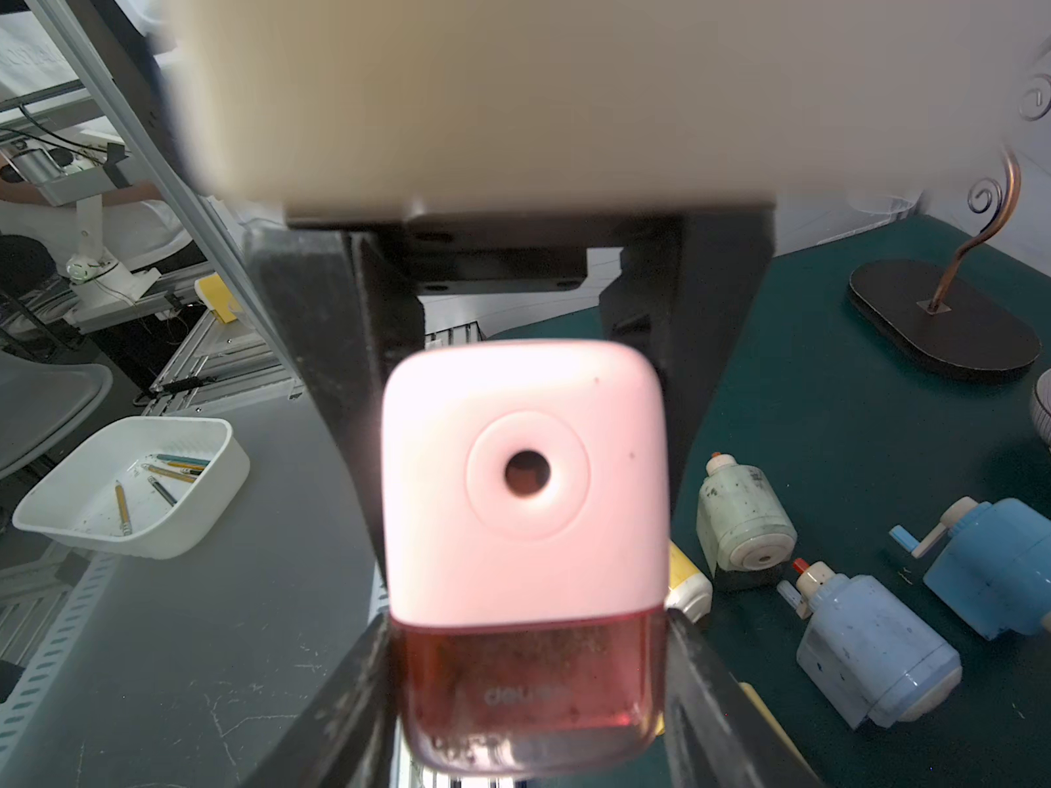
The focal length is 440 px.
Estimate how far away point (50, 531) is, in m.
0.511
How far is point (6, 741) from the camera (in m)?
0.403
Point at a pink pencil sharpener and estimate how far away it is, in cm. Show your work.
Pixel: (523, 431)
Endpoints: (387, 563), (667, 554)
Apparent size = √((667 - 387)² + (563 - 554)²) = 280 px
Real size ≈ 4.9 cm
Depth = focal length · real size / apparent size = 440 · 4.9 / 280 = 7.7 cm
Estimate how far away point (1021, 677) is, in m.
0.310
